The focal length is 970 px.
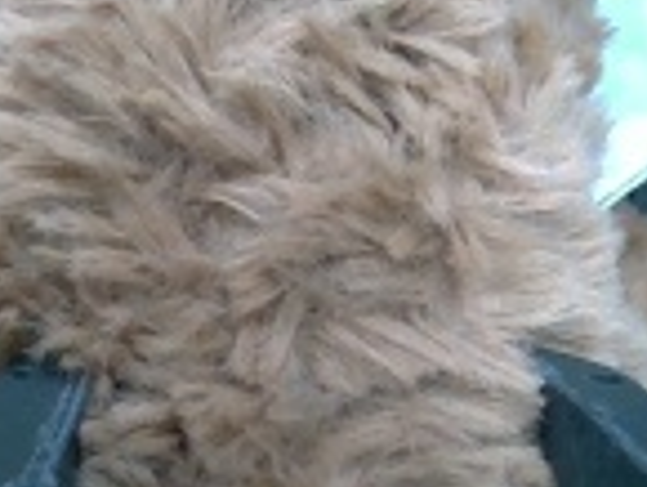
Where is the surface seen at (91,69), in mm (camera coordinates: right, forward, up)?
(-24, 101, 18)

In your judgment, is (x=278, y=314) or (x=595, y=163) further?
(x=595, y=163)

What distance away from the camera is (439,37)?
110 mm

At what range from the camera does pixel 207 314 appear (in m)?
0.096

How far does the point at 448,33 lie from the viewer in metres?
0.110

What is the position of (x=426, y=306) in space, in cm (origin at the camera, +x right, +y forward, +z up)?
(1.0, 9.9, -0.6)

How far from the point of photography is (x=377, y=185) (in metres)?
0.101

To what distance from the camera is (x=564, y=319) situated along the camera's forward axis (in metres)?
0.103

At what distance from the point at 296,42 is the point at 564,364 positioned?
0.141 ft

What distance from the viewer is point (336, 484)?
92 millimetres

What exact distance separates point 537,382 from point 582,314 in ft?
0.037

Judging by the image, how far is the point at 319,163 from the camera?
0.332ft

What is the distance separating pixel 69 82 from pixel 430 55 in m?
0.038

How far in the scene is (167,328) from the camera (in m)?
0.095

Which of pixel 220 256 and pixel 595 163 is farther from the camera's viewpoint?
pixel 595 163

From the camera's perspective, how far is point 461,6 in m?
0.111

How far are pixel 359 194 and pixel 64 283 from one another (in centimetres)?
3.1

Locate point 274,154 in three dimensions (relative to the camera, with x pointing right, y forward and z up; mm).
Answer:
(-5, 101, 9)
